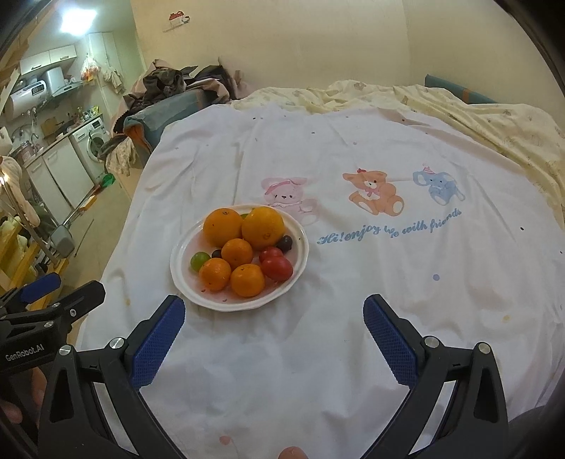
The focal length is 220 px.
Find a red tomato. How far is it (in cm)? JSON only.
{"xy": [277, 268], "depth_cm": 26.0}
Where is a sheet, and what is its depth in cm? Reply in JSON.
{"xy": [418, 215], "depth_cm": 30.7}
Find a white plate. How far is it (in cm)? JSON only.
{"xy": [224, 302], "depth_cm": 25.8}
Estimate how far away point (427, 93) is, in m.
0.754
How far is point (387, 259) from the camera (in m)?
0.263
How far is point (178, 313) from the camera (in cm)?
10.2
